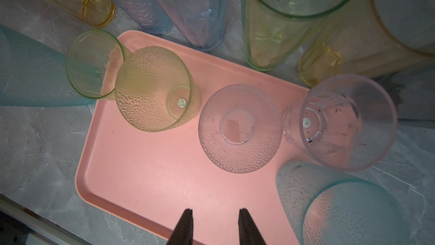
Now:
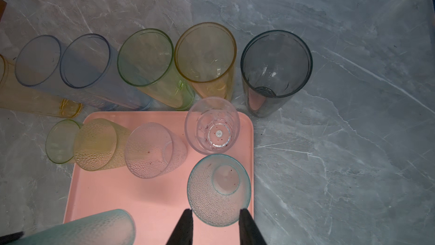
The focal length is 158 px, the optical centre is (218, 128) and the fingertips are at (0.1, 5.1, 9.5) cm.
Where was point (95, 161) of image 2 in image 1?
[140, 112]
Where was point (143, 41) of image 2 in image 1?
out of view
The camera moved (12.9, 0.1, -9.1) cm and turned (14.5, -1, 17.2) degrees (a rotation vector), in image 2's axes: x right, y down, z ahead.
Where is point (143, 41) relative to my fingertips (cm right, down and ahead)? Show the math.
Match in image 1: out of view, so can't triangulate
Depth by eye ≈ 23.3 cm
Right of the camera ≈ -11.1 cm
Down from the camera ≈ -11.9 cm
From the fingertips = (right, down, depth) - fingertips = (-11.1, -11.9, 23.3) - (0.1, 5.1, 9.5) = (-11.2, -17.0, 13.8) cm
Is that point where the fingertips would close? no
